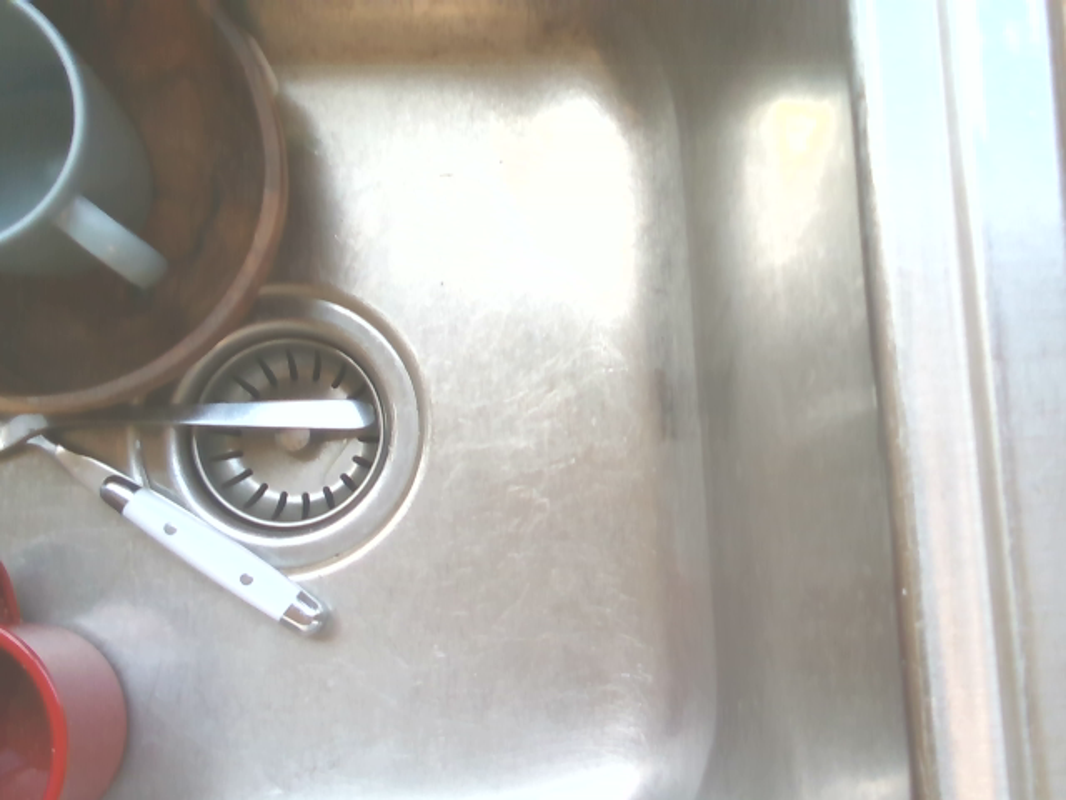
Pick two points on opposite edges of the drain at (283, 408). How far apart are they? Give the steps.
Physical size ≈ 7.6 cm
Opposite edges: (274, 342), (301, 525)
Size in pixels = √((301 − 274)² + (525 − 342)²) = 185 px
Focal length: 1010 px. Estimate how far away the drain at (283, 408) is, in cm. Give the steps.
Distance from the camera = focal length × physical size ÷ size in pixels = 1010 × 7.6 ÷ 185 = 41.5 cm
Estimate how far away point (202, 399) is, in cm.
41.1
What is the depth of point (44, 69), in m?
0.385
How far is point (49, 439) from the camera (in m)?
0.405
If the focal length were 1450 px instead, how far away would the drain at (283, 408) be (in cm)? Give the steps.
Distance from the camera = focal length × physical size ÷ size in pixels = 1450 × 7.6 ÷ 185 = 59.6 cm
